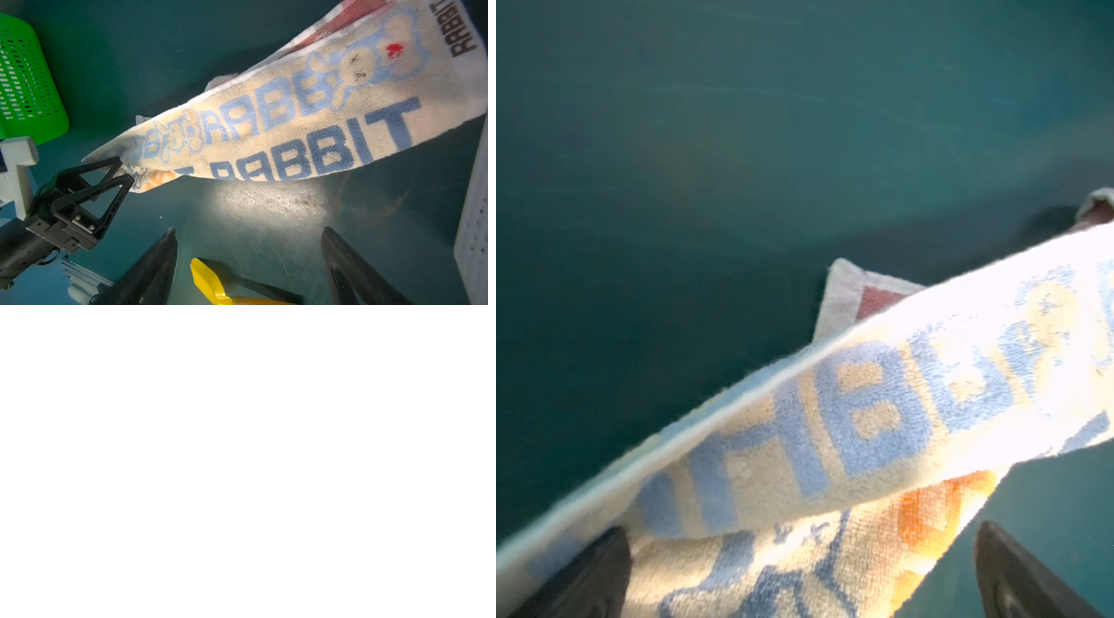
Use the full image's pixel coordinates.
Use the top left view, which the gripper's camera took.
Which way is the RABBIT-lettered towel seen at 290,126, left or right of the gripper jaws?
Right.
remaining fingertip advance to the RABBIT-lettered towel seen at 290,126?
10.2 cm.
